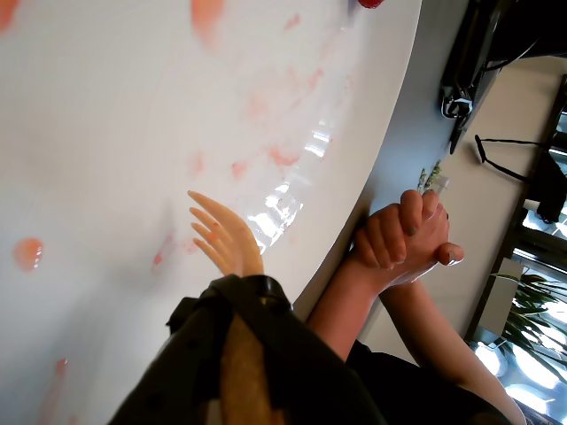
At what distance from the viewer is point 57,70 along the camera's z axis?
0.131 metres

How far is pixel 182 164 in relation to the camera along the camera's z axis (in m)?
0.196

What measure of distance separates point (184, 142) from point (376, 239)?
0.293 m

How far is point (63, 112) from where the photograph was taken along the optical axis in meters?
0.138

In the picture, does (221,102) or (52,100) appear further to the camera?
(221,102)

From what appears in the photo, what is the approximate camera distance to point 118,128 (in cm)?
15.9

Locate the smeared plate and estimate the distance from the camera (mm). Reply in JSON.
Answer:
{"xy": [107, 133], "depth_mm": 155}

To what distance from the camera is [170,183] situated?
193 mm

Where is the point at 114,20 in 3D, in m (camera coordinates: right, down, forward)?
(-0.047, -0.047, 0.141)

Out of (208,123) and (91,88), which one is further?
(208,123)

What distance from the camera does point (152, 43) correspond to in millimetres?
158

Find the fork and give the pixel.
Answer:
(226,240)

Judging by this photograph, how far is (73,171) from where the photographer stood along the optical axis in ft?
0.488

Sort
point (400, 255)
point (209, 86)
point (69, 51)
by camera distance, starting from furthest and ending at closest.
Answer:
point (400, 255) → point (209, 86) → point (69, 51)

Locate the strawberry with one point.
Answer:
[371,3]

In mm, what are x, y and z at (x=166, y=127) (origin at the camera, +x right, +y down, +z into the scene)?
(-43, -25, 179)

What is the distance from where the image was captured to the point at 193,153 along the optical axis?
0.656ft

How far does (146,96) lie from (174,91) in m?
0.013
